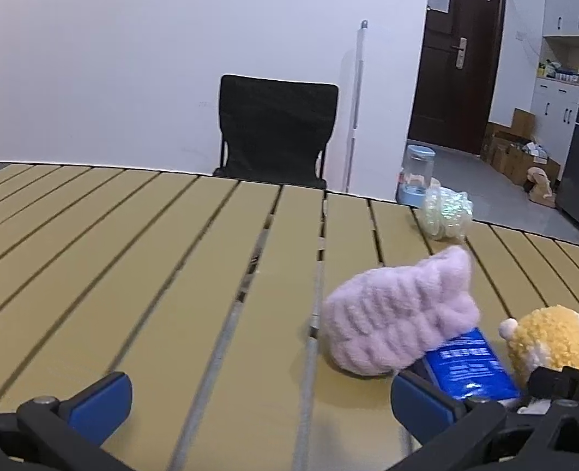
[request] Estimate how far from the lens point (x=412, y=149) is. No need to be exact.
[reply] Its depth is about 175 centimetres.
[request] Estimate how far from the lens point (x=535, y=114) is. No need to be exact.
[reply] Its depth is about 342 centimetres.
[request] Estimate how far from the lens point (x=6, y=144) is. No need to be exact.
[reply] Its depth is about 185 centimetres.
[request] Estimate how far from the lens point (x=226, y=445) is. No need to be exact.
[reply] Its depth is about 19 centimetres.
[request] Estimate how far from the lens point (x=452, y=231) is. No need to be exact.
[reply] Its depth is about 44 centimetres.
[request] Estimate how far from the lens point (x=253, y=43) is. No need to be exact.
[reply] Its depth is about 157 centimetres.
